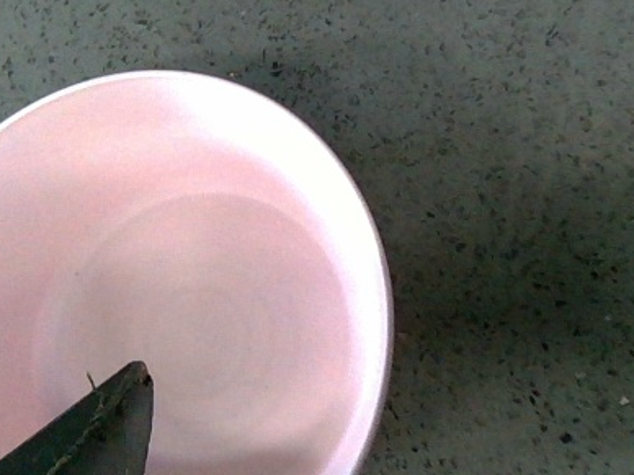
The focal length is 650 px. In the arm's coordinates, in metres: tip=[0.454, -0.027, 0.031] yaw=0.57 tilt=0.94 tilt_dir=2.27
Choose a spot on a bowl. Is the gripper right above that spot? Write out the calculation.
Bowl: at (174, 294)
Where the gripper would land: (443, 433)
Offset right in the picture ≈ -0.074 m
Offset up in the picture ≈ 0.038 m
Picture right, in the arm's axes = (cos(yaw), sin(yaw)) = (cos(0.57), sin(0.57)) = (0.842, 0.540)
Picture up, in the arm's axes = (-sin(yaw), cos(yaw)) = (-0.540, 0.842)
Move = offset right × picture right + offset up × picture up = -0.074 × (0.842, 0.540) + 0.038 × (-0.540, 0.842) = (-0.083, -0.008) m
New position = tip + move = (0.454, -0.027) + (-0.083, -0.008) = (0.371, -0.035) m
Length of the move = √((-0.083)² + (-0.008)²) = 0.083 m
Lined up (within 0.02 m)? 0.083 ≥ 0.02, so no
